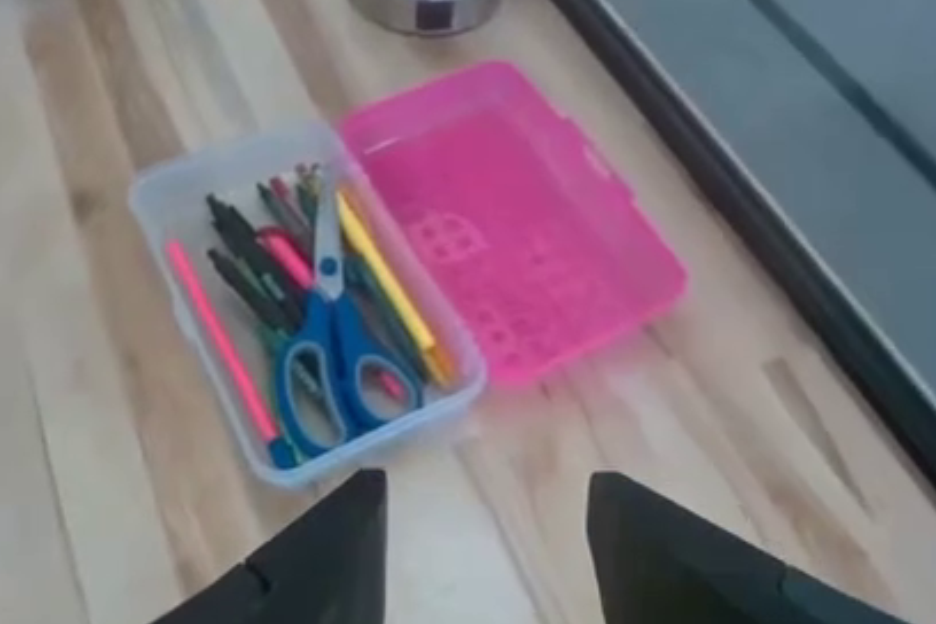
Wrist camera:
Compared with the jaws, the yellow pencil at 354,228 is further to the left in the image.
In image terms, the vertical direction the scissors at 333,347 must move to reach the yellow pencil at 354,228 is up.
Looking at the scissors at 333,347, you'd find the gripper off to the right in this shot.
